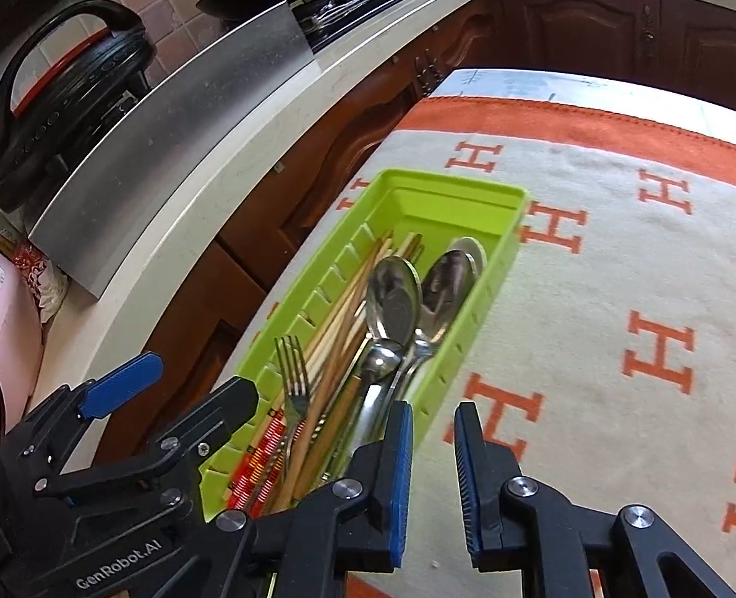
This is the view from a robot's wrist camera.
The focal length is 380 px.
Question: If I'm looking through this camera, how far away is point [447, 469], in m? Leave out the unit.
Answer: 0.190

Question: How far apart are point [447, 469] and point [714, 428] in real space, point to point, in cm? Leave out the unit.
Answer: 15.9

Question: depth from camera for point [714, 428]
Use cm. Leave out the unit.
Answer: 13.4

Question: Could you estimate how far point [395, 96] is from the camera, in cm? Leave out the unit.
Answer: 46.6

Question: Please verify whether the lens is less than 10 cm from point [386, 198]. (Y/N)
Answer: N

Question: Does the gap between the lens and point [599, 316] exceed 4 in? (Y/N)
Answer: Y

